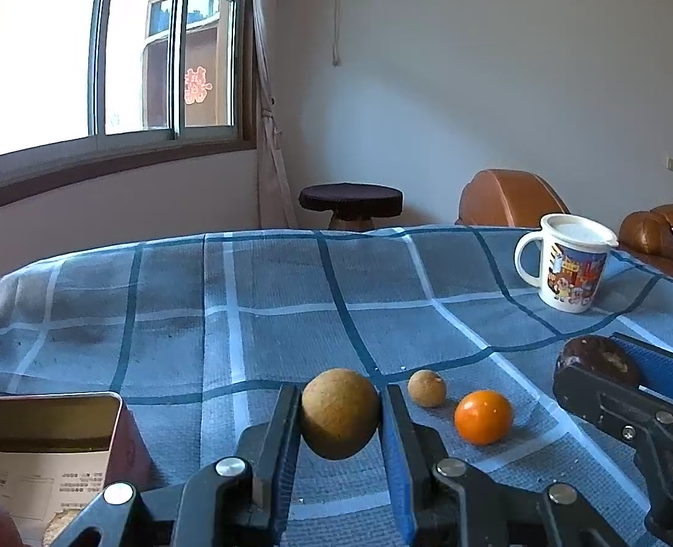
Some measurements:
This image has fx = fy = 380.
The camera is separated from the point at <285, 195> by 2.48 meters.
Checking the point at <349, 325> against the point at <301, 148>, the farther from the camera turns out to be the point at <301, 148>.
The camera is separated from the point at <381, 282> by 0.40 meters.
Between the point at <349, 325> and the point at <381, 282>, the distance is 0.08 meters.
